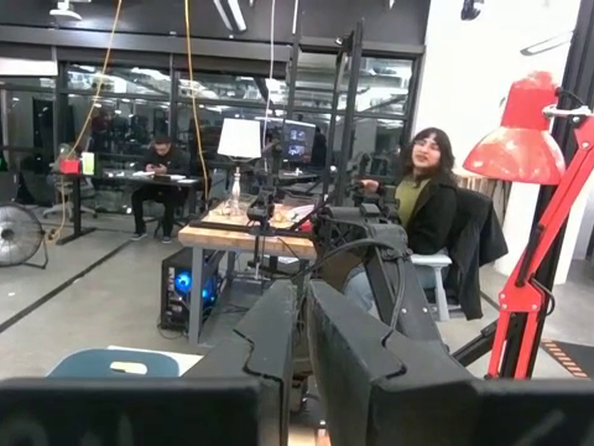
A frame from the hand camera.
viewer distance to point 485,67	4.36m
point 451,79 or point 222,352 farther away	point 451,79
estimated 3D distance, point 222,352 to point 451,79	5.10m
point 215,179 z distance from camera	4.49m
closer to camera (point 473,357 vs point 136,292)	point 473,357
